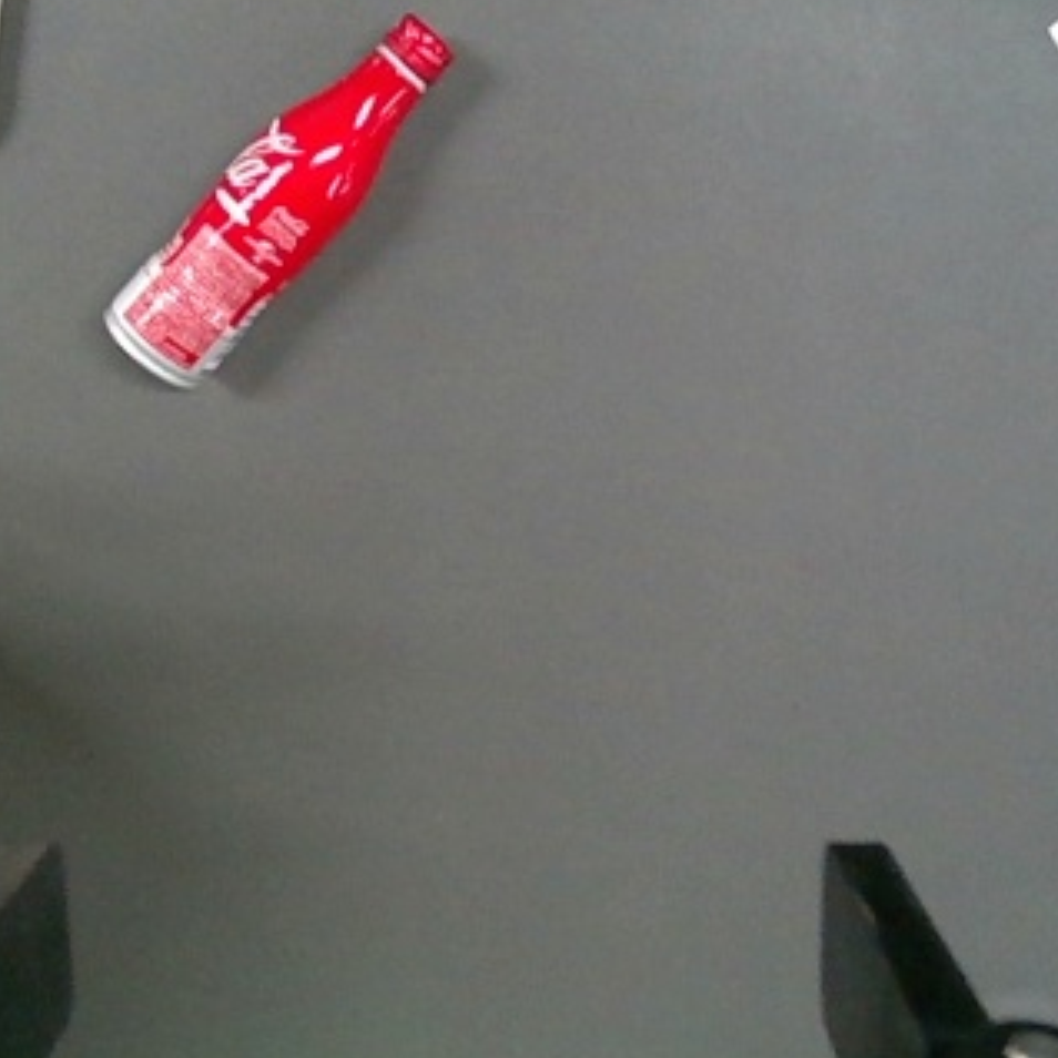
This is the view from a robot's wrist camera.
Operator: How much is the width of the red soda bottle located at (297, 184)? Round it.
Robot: 2 in
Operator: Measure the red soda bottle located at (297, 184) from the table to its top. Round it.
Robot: 2 in
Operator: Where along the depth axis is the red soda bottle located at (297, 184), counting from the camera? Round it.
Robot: 21 in
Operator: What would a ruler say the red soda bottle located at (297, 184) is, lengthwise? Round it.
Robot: 7 in
